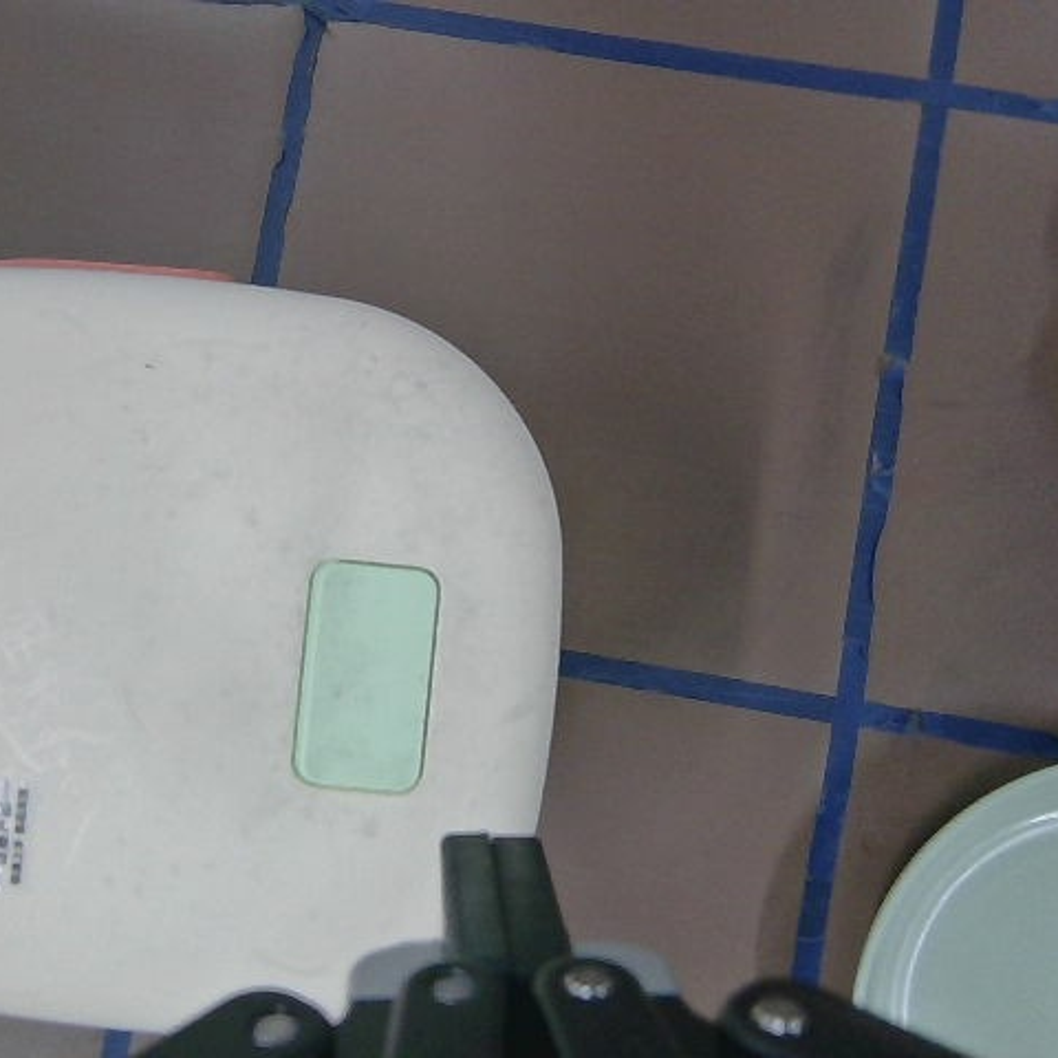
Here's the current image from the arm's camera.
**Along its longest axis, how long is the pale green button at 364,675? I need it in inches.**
Roughly 1.7 in

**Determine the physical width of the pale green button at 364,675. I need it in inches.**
Roughly 1.0 in

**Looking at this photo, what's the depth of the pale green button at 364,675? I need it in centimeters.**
Roughly 20.3 cm

